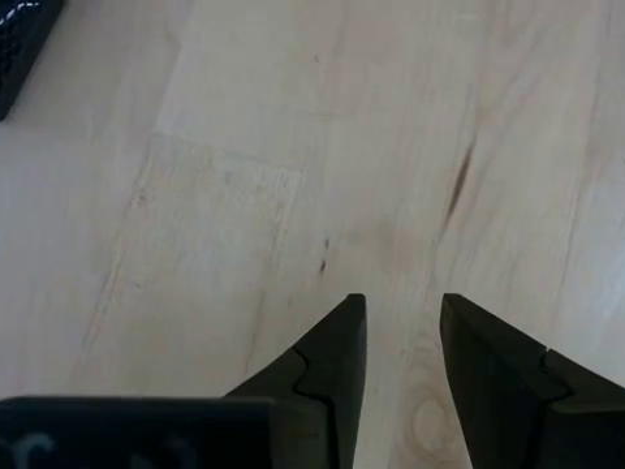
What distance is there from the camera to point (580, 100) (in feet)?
0.466

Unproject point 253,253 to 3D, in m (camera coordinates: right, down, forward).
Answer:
(-0.018, 0.006, 0.130)

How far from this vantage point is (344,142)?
0.135 meters

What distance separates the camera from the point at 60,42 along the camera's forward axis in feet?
0.440

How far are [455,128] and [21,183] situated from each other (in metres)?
0.133

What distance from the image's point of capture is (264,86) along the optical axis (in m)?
0.136

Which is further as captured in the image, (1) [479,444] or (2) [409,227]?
(2) [409,227]

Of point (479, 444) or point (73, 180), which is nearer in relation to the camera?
point (479, 444)

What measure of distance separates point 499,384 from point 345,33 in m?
0.119

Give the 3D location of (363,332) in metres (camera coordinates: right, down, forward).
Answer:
(0.011, 0.021, 0.088)

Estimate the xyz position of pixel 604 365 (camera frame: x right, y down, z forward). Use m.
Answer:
(0.098, 0.044, 0.131)

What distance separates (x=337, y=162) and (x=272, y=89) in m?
0.031

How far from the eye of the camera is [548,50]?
0.472 feet

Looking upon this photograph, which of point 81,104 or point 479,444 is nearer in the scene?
point 479,444

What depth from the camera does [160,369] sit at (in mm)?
124

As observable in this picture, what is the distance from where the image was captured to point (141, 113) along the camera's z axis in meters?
0.133

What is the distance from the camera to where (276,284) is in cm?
12.9

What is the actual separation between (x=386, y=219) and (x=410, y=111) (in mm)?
38

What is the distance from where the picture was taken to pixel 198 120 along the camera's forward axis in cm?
13.4

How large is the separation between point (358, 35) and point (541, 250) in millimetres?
95

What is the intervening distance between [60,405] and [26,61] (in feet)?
0.421
